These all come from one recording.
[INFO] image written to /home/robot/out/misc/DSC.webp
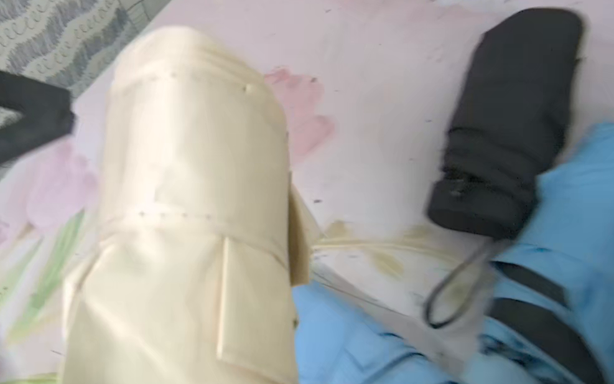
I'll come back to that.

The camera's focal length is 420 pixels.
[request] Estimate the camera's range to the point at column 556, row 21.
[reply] From the viewpoint of this photo, the point at column 556, row 21 is 33.4 cm away.
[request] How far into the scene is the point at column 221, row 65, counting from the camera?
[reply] From the lens, the point at column 221, row 65 is about 8.3 cm away.
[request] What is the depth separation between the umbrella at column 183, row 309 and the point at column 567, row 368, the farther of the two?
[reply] The front-to-back separation from the umbrella at column 183, row 309 back to the point at column 567, row 368 is 18.0 cm.
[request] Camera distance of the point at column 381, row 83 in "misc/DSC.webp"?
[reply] The point at column 381, row 83 in "misc/DSC.webp" is at a depth of 39.9 cm.
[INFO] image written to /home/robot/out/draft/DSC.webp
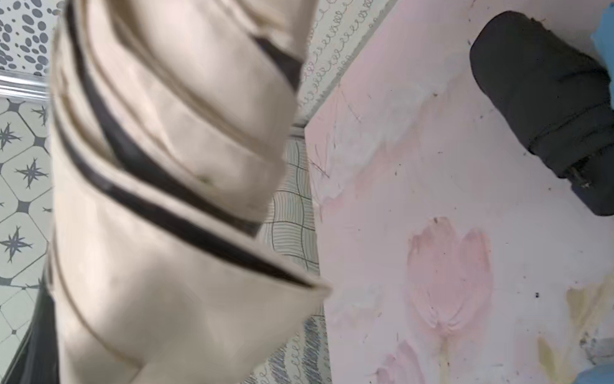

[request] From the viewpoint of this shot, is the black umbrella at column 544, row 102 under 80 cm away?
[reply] yes
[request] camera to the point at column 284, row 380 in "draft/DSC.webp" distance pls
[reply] The distance between the camera and the point at column 284, row 380 in "draft/DSC.webp" comes out to 65.1 cm.
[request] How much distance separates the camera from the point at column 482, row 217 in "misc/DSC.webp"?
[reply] The point at column 482, row 217 in "misc/DSC.webp" sits 29.4 cm from the camera.
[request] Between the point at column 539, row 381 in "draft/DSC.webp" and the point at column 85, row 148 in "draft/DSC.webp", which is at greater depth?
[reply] Comparing the point at column 85, row 148 in "draft/DSC.webp" and the point at column 539, row 381 in "draft/DSC.webp", the more distant object is the point at column 539, row 381 in "draft/DSC.webp".
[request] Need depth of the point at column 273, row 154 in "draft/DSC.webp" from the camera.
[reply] The distance between the camera and the point at column 273, row 154 in "draft/DSC.webp" comes out to 6.8 cm.
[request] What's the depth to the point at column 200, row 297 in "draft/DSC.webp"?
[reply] Along the camera's viewing axis, the point at column 200, row 297 in "draft/DSC.webp" is 6.7 cm out.
